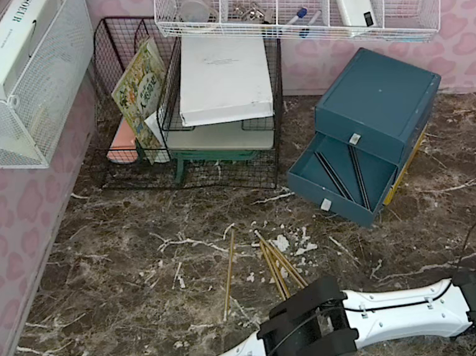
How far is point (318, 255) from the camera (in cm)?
94.4
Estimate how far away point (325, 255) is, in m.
0.941
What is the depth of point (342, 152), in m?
0.996
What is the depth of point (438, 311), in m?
0.598
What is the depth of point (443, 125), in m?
1.166
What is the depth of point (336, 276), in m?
0.914
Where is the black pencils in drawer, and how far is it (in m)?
(338, 184), 0.951 m
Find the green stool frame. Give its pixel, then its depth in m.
(179, 156), 0.977 m
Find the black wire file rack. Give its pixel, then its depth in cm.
(171, 111), 94.9 cm
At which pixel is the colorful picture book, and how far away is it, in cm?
(137, 94), 100.0 cm
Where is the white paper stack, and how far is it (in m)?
(222, 81), 0.904 m
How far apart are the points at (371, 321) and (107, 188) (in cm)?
72.9
